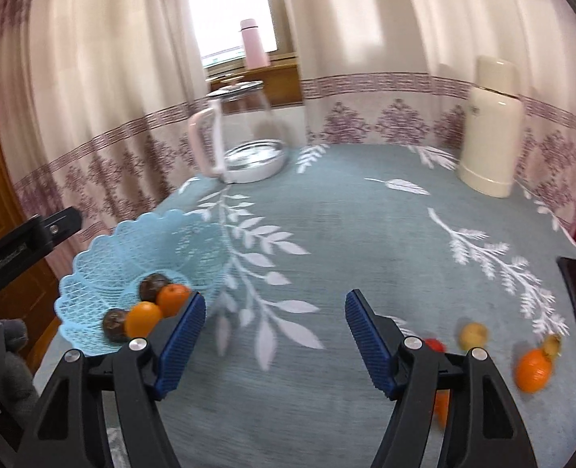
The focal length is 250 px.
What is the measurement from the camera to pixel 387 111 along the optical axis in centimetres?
52.9

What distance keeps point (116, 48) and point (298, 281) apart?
2.730 feet

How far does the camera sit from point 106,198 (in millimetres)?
842

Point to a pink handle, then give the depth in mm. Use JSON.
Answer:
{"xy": [198, 142], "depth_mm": 397}

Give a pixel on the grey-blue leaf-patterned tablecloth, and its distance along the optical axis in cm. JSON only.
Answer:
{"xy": [358, 221], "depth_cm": 32.2}

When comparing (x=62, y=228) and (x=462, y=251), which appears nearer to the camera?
(x=62, y=228)

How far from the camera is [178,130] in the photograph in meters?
0.613

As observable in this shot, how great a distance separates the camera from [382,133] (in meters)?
0.568

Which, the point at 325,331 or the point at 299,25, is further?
the point at 299,25

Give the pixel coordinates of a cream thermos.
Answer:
[492, 124]

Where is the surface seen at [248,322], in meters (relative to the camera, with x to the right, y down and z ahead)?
(-0.037, 0.085, 0.223)

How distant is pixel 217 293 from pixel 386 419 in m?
0.209

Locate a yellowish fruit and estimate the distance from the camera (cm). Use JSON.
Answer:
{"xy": [473, 334], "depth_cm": 14.9}

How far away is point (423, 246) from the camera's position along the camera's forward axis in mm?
265

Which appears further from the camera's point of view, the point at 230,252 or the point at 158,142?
the point at 158,142

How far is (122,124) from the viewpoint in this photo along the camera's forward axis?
589mm

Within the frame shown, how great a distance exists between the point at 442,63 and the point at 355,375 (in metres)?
0.684

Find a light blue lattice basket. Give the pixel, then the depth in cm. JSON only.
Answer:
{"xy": [89, 262], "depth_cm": 24.4}

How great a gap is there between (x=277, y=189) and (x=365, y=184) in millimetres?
151

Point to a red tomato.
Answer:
[433, 344]

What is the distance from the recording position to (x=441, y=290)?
0.701 ft

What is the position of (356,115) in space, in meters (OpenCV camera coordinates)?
(0.177, -0.297, 0.558)

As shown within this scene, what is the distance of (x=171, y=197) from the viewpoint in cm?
45.6
